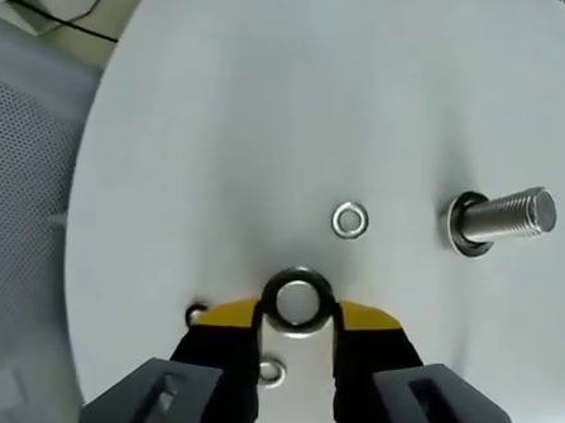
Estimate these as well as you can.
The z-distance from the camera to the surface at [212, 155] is 14 centimeters.
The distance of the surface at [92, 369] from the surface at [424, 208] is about 24 centimeters.
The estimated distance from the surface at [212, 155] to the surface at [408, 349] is 13 centimeters.
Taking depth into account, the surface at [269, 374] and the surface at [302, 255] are 7 centimeters apart.
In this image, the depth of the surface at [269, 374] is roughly 12 centimeters.
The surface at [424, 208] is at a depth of 13 centimeters.
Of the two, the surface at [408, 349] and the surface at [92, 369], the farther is the surface at [92, 369].
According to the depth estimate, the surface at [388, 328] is 8 centimeters from the camera.
